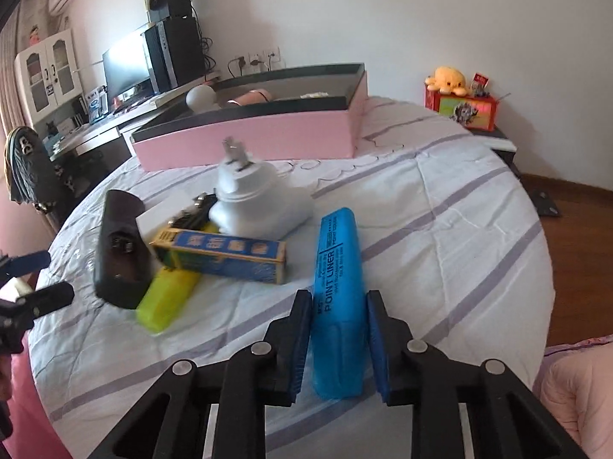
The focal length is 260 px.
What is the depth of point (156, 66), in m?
0.825
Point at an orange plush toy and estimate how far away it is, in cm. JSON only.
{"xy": [447, 81], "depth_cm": 92.0}
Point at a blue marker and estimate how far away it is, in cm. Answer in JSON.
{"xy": [340, 321], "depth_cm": 9.8}
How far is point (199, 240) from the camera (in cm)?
12.9
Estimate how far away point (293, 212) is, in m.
0.155
